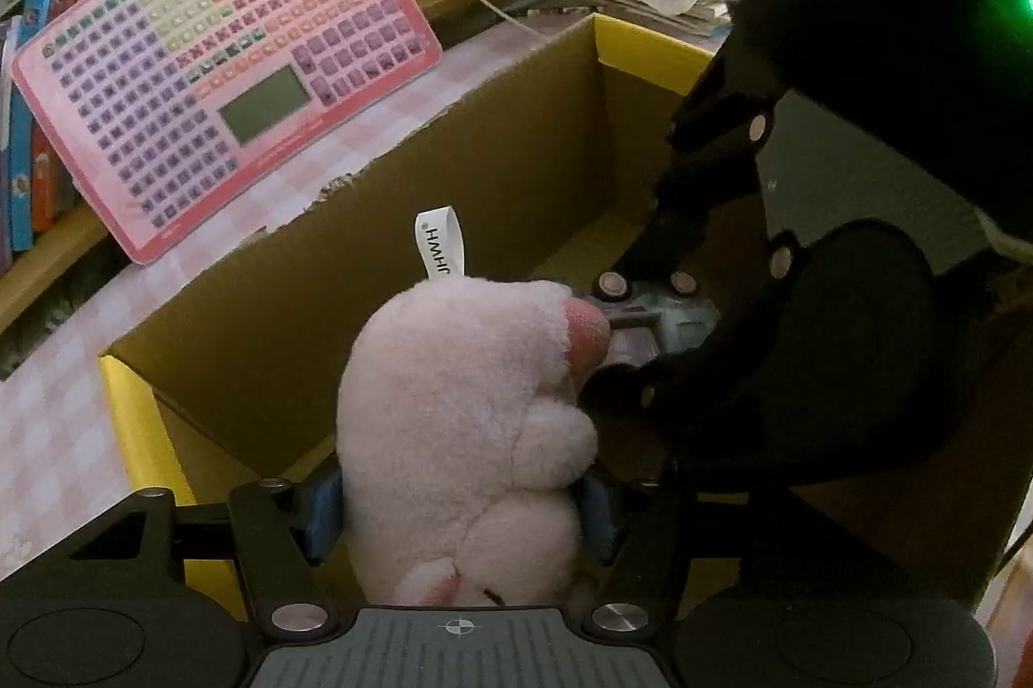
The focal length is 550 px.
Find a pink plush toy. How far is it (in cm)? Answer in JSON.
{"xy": [466, 439], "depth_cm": 11.7}
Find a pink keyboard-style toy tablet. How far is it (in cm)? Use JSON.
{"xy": [205, 65], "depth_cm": 35.8}
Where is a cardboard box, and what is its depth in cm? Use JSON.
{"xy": [547, 161], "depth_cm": 23.4}
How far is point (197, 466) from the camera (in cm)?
16.9
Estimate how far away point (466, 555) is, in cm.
11.2
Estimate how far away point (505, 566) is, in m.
0.111
